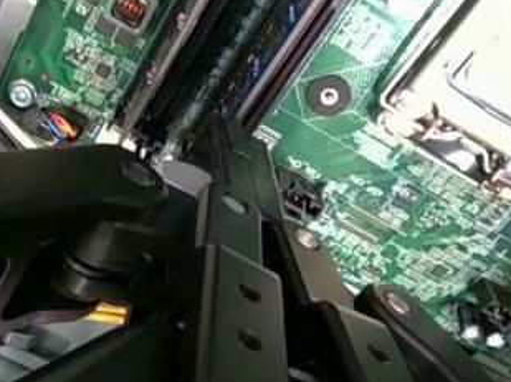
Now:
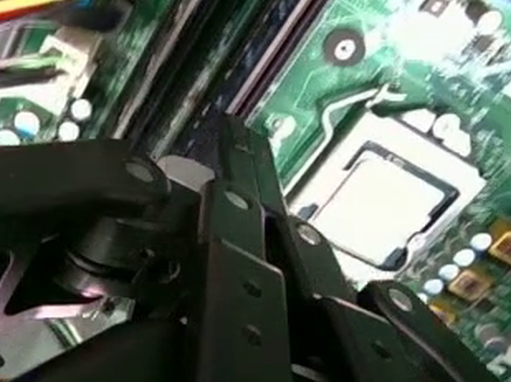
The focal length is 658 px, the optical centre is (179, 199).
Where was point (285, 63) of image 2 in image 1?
out of view
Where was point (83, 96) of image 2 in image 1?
out of view
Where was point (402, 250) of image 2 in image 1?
out of view
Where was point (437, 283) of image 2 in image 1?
out of view
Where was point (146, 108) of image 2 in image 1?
out of view
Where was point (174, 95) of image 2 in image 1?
out of view
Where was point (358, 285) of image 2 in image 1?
out of view
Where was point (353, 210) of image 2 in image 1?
out of view
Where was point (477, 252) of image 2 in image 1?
out of view
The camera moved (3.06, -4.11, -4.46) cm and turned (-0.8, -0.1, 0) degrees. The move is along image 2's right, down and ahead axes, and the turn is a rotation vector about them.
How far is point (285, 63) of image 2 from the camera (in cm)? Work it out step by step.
Match in image 1: out of view, so can't triangulate
Depth by eye ≈ 18.5 cm
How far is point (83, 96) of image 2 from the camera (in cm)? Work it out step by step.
Match in image 1: out of view, so can't triangulate
Depth by eye ≈ 19.3 cm
